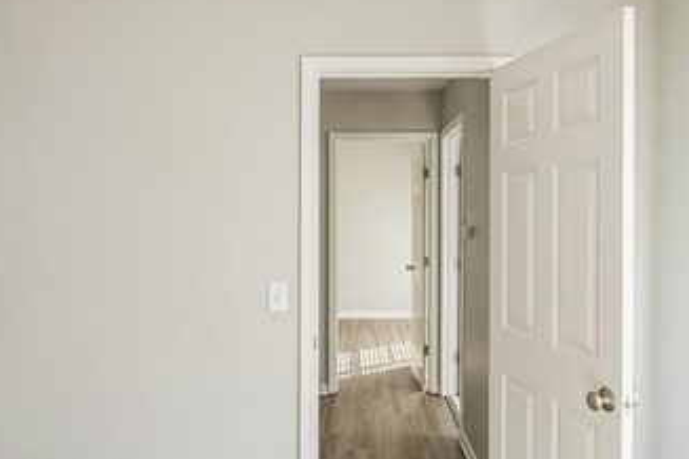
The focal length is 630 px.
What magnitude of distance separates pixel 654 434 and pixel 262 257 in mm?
1731

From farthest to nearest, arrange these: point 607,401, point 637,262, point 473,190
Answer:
1. point 473,190
2. point 637,262
3. point 607,401

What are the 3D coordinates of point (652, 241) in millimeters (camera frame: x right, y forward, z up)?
(1242, 2425, -47)

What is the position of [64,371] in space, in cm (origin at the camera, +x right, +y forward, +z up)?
(-112, 260, -58)

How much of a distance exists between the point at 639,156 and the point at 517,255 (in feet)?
2.27

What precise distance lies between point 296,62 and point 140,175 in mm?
776

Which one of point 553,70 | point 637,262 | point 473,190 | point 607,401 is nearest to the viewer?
point 607,401

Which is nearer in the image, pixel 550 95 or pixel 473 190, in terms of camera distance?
pixel 550 95

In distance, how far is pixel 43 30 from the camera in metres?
2.62

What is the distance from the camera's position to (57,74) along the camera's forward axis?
262 centimetres

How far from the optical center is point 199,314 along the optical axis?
2.57 m

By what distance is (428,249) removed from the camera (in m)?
5.09

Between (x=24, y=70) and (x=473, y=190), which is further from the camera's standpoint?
(x=473, y=190)

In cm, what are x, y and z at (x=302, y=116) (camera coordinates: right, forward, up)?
(-16, 256, 45)

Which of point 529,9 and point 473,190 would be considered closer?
point 529,9

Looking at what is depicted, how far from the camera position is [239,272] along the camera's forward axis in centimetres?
257

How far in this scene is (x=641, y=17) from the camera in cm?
244

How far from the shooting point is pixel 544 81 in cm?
206

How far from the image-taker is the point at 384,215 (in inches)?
331

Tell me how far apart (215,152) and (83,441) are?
128cm

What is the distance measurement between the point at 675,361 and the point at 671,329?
0.12m

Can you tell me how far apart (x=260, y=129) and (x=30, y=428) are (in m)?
1.52

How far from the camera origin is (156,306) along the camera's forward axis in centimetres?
258
